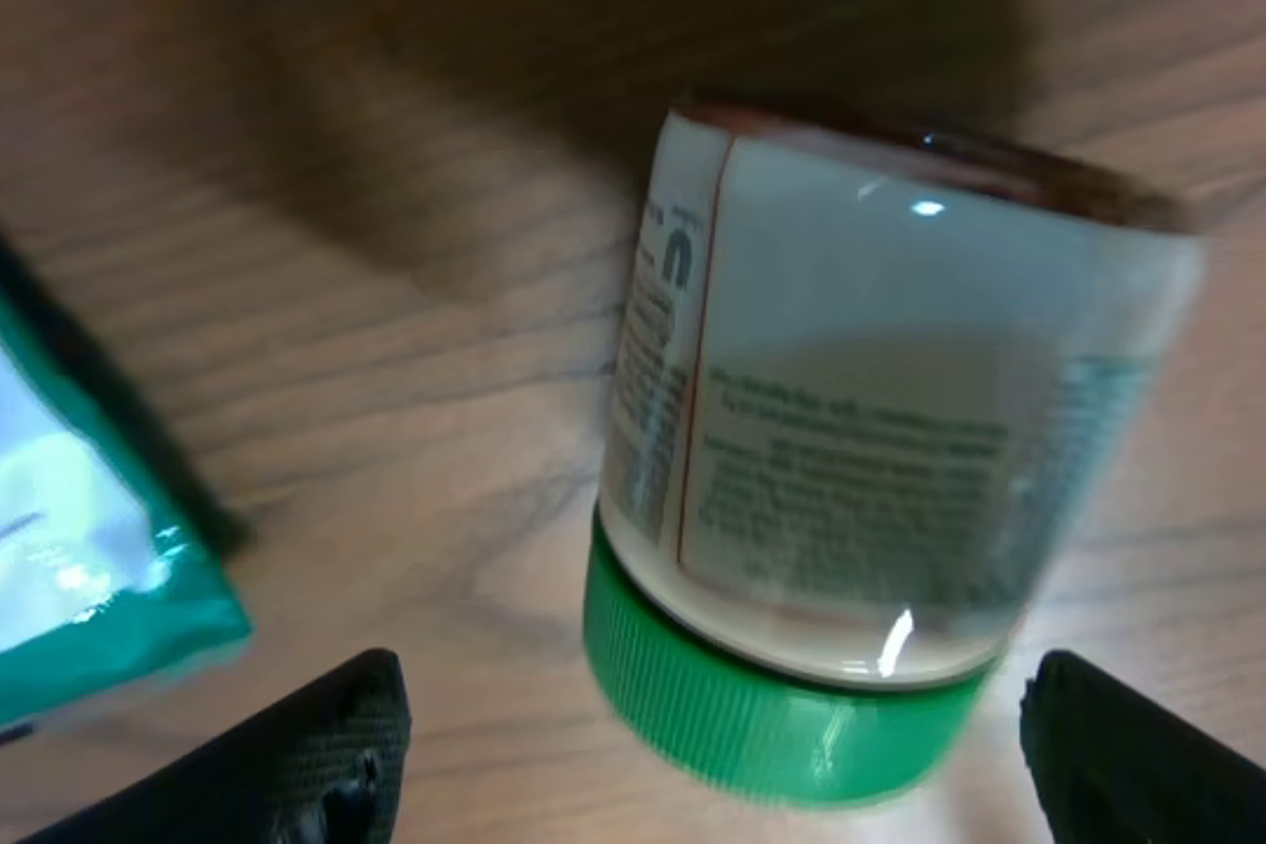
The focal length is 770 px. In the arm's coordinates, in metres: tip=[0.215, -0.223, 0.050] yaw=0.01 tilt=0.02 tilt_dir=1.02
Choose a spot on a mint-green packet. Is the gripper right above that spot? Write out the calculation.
Mint-green packet: pixel (94, 596)
Spot straight below the gripper: (706, 689)
Error right in the picture ≈ -0.125 m
Error up in the picture ≈ -0.028 m, ignoring height (the point only appears above the landing spot because of the viewpoint)
Picture right, in the arm's axes = (cos(yaw), sin(yaw)) = (cos(0.01), sin(0.01)) = (1.000, 0.010)
Picture up, in the arm's axes = (-sin(yaw), cos(yaw)) = (-0.010, 1.000)
Move = error right * picture right + error up * picture up = -0.125 * (1.000, 0.010) + (-0.028) * (-0.010, 1.000) = (-0.125, -0.029) m
New position = tip + move = (0.215, -0.223) + (-0.125, -0.029) = (0.090, -0.252) m
Length of the move = sqrt((-0.125)^2 + (-0.029)^2) = 0.128 m
Lined up (within 0.02 m)? 0.128 >= 0.02, so no
